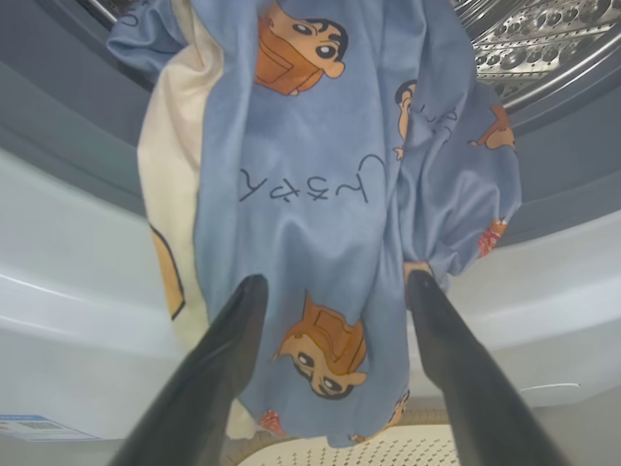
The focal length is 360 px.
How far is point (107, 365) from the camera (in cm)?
18.1
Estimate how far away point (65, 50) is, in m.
0.11
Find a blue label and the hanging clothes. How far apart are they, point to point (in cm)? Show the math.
Blue label: at (22, 425), depth ≈ 26.7 cm
Hanging clothes: at (319, 147), depth ≈ 12.5 cm
Gap in the image plane ≈ 30.9 cm
Depth gap = 26.7 − 12.5 = 14.2 cm
Distance = √(gap in the image plane² + depth gap²) = √(30.9² + 14.2²) = 34.0 cm
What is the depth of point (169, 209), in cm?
10.9
